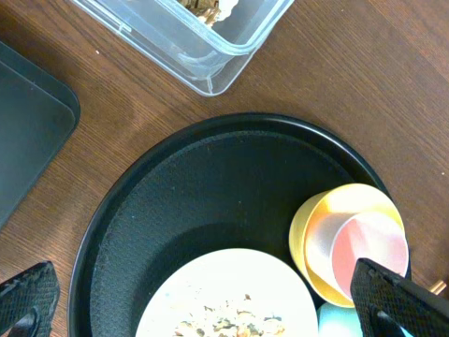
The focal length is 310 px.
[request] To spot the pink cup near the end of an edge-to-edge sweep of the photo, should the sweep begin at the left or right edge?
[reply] Left.
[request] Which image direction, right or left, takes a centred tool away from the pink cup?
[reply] Left.
